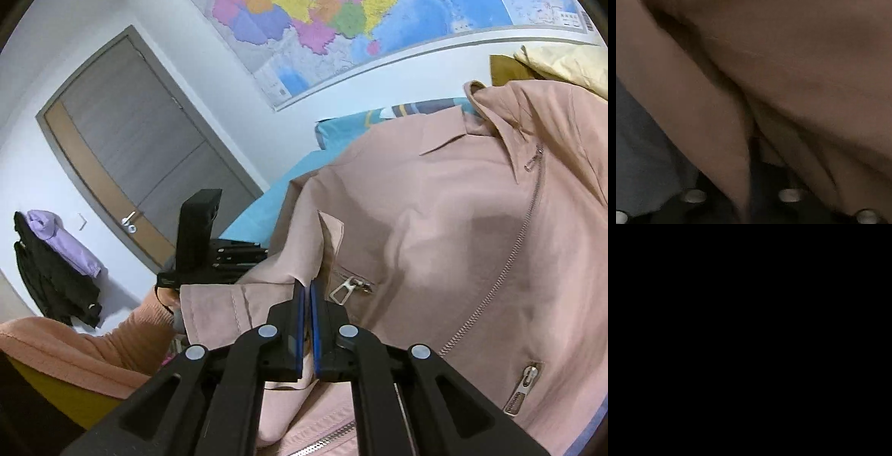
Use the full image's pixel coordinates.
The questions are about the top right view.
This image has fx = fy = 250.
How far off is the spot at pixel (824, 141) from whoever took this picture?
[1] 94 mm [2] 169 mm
1
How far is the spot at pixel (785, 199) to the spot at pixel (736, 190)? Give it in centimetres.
1.8 cm
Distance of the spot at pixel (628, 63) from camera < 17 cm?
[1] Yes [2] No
1
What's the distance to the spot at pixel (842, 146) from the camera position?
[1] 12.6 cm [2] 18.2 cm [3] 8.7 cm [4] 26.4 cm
3
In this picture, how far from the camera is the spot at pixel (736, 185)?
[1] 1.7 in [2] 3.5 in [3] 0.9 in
2
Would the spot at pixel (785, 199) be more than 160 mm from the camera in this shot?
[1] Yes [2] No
2
